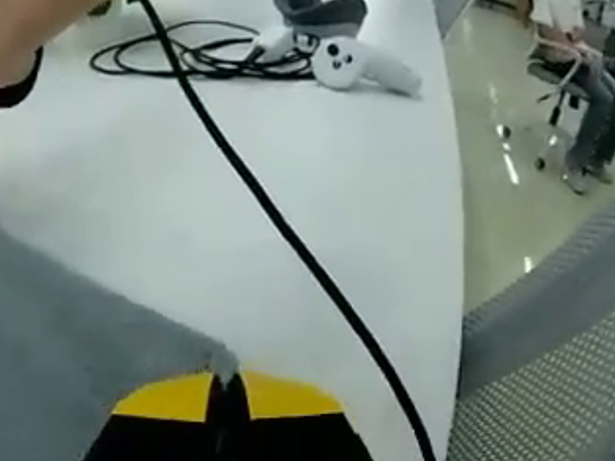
From the camera, how far is pixel (205, 50)?
53.0 cm.

Are the camera and the white tabletop at (101, 169) more than 50 cm apart? Yes or no?
No.

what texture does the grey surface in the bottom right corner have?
woven mesh with small holes

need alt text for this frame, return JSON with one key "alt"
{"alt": "Wrist camera view of a white table with a black cable running across it, a white controller at the back, and a person seated on an office chair to the right"}

How far is pixel (480, 157) beyond the white headset at (327, 44) as seen from the camera?
181.5 cm.

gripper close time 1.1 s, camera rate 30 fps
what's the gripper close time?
The gripper close time is 1.1 s.

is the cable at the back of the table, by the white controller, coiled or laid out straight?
It's loosely coiled.

